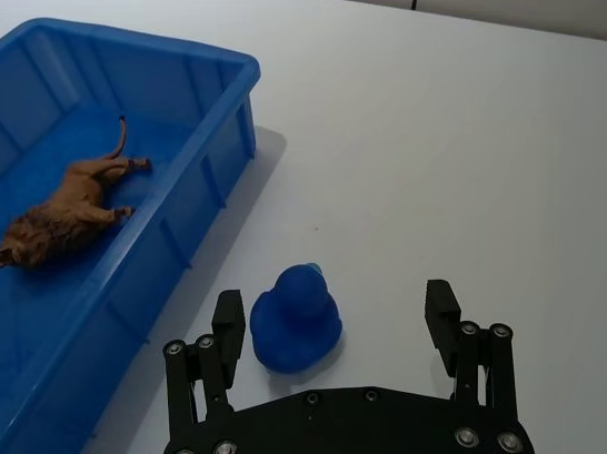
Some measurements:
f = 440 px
The depth of the blue toy is 0.205 m.
The blue toy measures 0.042 m across.
